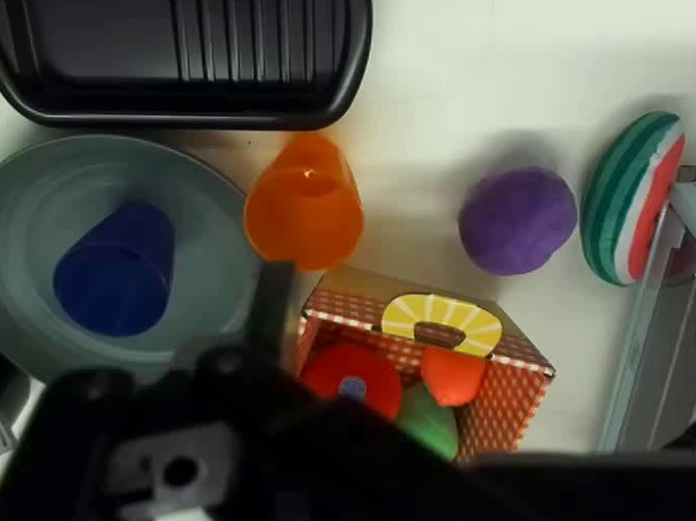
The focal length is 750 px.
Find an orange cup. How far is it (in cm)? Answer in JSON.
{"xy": [301, 206], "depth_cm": 52.5}
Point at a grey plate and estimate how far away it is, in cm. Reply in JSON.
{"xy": [56, 188], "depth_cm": 55.9}
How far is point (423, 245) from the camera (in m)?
0.585
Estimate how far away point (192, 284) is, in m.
0.605
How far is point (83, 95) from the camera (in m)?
0.525
